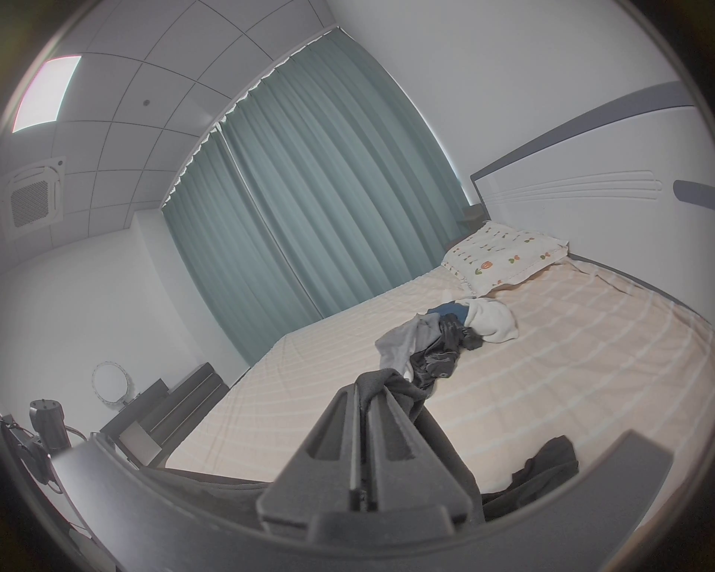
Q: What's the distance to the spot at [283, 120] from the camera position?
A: 1.41 m
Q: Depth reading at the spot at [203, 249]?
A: 2.08 m
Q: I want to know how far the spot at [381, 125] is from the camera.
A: 1.32 m
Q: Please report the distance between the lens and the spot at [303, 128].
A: 1.42 m
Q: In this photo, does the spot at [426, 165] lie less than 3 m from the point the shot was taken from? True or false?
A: True
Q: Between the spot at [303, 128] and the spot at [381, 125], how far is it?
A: 0.71 m
